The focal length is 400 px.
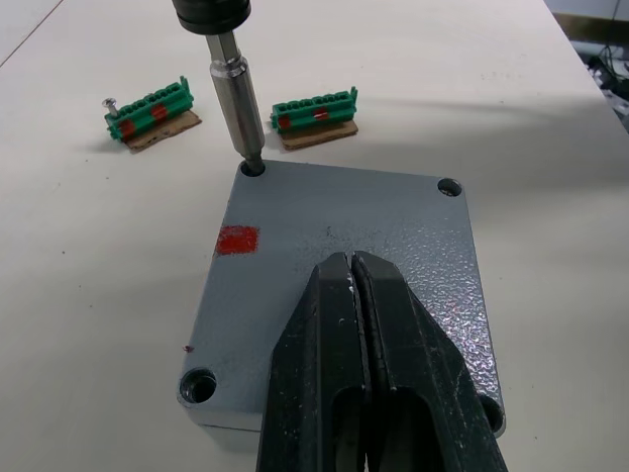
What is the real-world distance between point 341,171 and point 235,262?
49 millimetres

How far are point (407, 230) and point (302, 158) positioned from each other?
101 mm

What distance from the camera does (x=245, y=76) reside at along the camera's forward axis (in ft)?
0.35

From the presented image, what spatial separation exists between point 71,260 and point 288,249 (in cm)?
10.3

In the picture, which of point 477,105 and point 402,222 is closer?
point 402,222

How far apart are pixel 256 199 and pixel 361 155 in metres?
0.10

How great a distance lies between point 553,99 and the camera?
0.804 feet

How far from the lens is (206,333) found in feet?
0.32

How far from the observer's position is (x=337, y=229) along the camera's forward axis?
11.6 centimetres

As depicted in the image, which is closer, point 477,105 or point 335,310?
point 335,310

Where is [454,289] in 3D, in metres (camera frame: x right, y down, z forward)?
(0.038, 0.014, 0.106)

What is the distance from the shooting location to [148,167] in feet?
0.65

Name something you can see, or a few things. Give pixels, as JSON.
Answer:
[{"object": "lid", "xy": [341, 246]}]

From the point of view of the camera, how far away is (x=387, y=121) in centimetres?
22.7

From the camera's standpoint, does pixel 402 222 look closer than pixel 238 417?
No

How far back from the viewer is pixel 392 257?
0.365 feet

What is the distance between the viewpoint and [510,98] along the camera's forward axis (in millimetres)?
244

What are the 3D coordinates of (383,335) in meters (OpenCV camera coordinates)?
(0.011, 0.016, 0.065)
